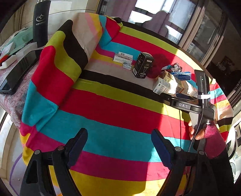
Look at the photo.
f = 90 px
Depth check: which is nearer the camera, the striped cloth located at <105, 105> or the spot at <135, 34>? The striped cloth located at <105, 105>
If I'm looking through this camera, how far away is the black box located at <142, 65>? Give it in centimeters. About 26.6 centimeters
Distance of the spot at <77, 59> from the lens? Give it in centimeters. About 18.8 centimeters
Does the spot at <115, 58> or the spot at <133, 148> sit farther from the camera? The spot at <115, 58>
